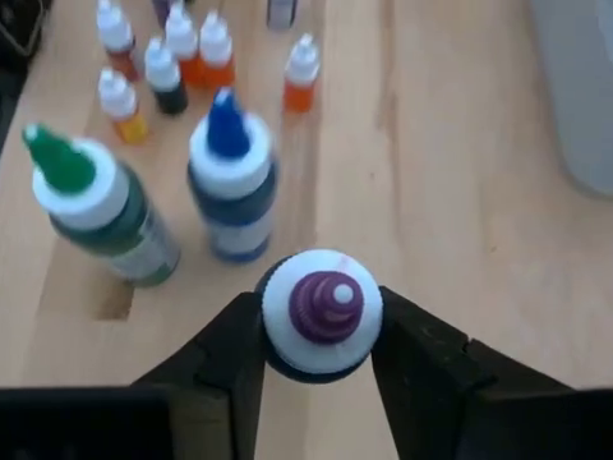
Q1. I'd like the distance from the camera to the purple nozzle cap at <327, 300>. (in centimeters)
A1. 8.0cm.

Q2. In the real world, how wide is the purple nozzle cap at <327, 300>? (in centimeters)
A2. 1.5cm.

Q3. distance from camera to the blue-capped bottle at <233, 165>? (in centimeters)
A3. 13.7cm.

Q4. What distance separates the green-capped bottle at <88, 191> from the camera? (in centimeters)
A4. 13.0cm.

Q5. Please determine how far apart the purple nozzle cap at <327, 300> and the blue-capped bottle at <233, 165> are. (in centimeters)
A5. 7.2cm.

